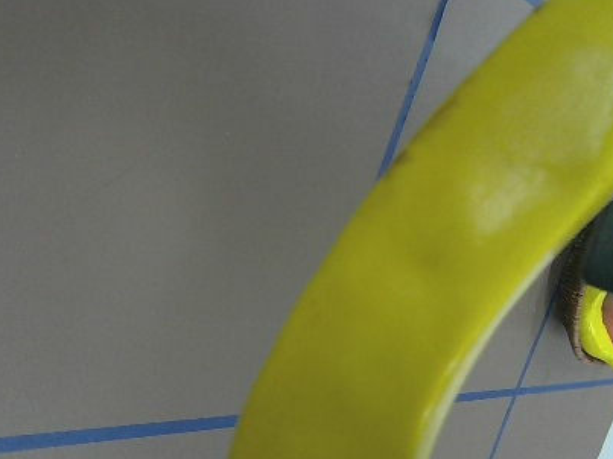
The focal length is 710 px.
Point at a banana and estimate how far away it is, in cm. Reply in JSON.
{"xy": [537, 140], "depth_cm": 11.9}
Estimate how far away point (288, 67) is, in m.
0.464
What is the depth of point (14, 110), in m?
0.354
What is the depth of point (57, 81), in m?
0.364
